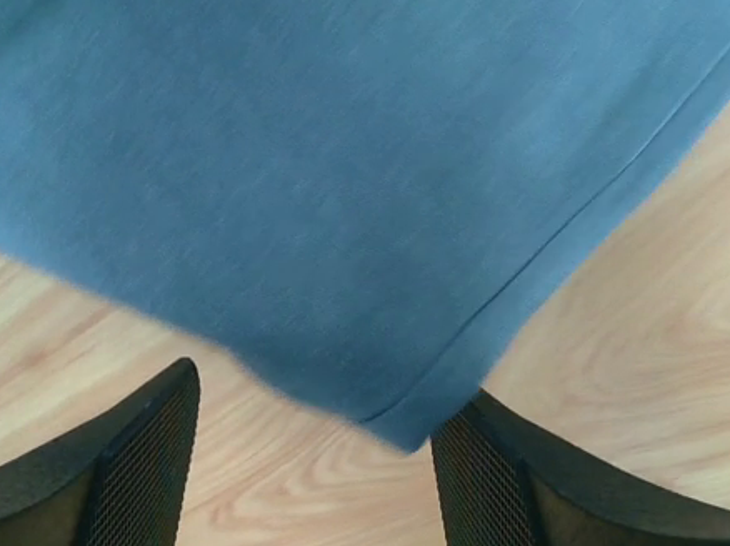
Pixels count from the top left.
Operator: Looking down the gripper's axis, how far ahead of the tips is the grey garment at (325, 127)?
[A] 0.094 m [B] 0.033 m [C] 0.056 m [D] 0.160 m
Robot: B
